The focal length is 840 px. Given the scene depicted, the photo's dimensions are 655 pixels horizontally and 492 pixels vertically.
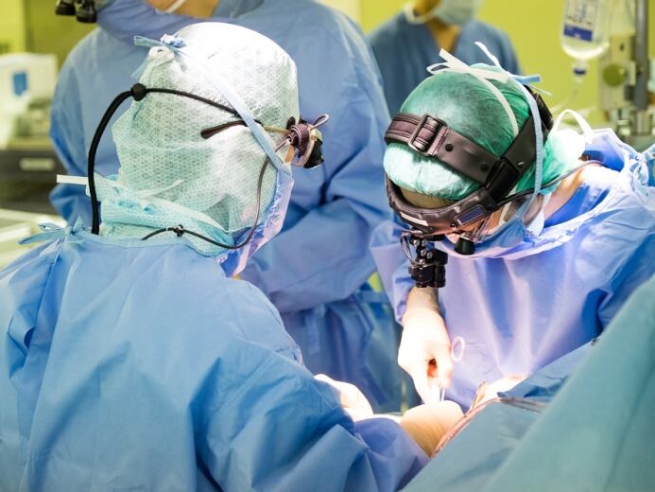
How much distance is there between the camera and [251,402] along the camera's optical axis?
1071mm

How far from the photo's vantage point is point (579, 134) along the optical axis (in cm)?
156

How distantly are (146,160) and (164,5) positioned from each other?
0.70 metres

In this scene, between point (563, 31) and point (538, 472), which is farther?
point (563, 31)

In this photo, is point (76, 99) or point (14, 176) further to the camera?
point (14, 176)

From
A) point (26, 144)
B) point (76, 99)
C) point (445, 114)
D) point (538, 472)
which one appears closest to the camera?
point (538, 472)

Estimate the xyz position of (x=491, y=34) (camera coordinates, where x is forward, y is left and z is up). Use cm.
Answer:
(301, -59, 76)

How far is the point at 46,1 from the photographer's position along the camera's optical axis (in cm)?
506

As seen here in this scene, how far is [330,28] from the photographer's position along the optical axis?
1.89 m

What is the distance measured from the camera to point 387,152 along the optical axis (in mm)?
1378

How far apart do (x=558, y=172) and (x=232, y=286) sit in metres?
0.62

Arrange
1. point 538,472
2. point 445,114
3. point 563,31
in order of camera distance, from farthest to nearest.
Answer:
point 563,31, point 445,114, point 538,472

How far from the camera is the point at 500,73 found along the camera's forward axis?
54.7 inches

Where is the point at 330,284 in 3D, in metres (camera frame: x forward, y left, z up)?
(1.95, -0.01, -0.09)

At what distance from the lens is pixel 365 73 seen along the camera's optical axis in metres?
1.94

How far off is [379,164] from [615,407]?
4.31ft

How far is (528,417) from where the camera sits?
0.87 metres

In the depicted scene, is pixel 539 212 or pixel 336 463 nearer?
pixel 336 463

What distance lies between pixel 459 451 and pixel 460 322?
32.9 inches

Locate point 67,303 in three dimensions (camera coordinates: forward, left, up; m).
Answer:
(1.13, 0.35, -0.08)

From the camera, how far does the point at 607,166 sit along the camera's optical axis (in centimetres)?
158

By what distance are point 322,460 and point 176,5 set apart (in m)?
1.13

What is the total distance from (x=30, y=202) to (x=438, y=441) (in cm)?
317
